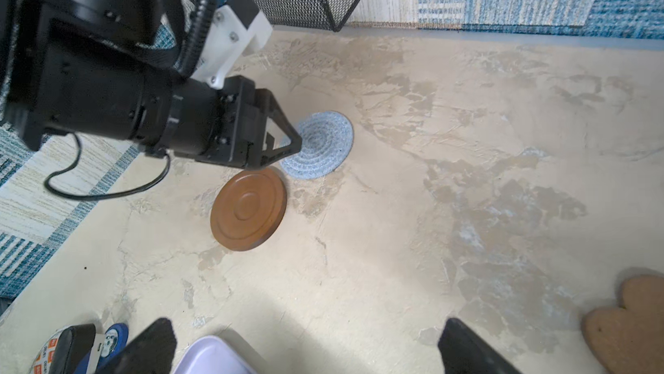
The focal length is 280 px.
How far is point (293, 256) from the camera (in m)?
0.307
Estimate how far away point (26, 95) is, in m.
0.151
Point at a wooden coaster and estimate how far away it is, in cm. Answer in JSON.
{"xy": [251, 201], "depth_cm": 36.1}
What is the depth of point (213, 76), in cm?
23.3
